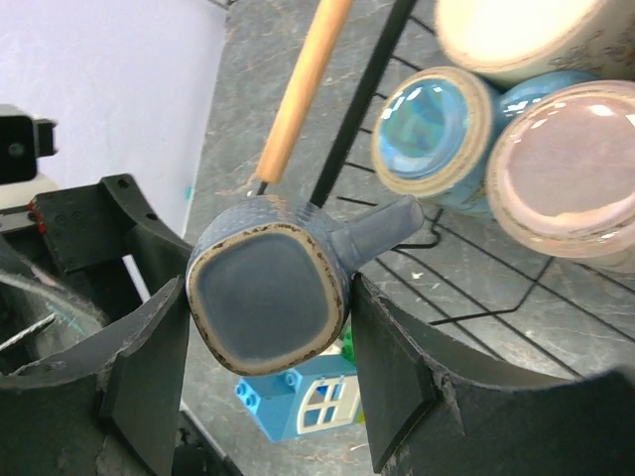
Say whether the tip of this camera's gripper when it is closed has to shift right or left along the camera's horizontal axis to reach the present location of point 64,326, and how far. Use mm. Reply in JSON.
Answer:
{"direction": "left", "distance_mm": 90}

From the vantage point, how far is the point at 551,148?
22.1cm

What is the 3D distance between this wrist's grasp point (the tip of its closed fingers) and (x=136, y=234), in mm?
127

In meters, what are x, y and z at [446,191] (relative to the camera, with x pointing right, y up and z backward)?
(0.078, 0.028, -0.268)

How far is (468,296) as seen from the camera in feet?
1.276

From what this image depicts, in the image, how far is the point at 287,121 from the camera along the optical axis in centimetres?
28.1

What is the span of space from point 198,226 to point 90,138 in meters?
0.243

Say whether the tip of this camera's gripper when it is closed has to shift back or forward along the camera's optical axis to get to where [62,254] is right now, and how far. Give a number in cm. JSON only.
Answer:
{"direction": "forward", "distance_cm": 6.9}

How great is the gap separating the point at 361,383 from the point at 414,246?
1.034 feet

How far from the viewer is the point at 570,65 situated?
0.806 feet

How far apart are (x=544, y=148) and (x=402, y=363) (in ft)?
0.593

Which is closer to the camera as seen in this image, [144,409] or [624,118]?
[144,409]

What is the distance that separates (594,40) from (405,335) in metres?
0.224

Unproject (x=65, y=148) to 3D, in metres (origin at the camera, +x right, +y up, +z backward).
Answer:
(-0.429, 0.154, -0.691)

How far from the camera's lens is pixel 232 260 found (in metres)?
0.120

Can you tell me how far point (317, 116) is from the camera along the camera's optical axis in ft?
1.827

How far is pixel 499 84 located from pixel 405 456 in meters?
0.239

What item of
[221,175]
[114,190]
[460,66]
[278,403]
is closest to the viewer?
[114,190]

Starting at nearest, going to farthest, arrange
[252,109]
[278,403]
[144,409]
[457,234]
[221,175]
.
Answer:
[144,409] < [278,403] < [457,234] < [252,109] < [221,175]

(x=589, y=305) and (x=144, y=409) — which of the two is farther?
(x=589, y=305)

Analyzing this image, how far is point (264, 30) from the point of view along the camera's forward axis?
0.667m

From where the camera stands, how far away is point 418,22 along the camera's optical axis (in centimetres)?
45.5

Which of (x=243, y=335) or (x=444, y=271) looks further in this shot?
(x=444, y=271)

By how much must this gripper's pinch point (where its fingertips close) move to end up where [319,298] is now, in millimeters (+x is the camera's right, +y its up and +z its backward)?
(17, 0, 25)

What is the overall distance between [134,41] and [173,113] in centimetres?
13.9

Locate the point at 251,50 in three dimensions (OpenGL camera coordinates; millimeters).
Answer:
(-108, 305, -686)

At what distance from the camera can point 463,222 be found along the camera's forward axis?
0.399 meters
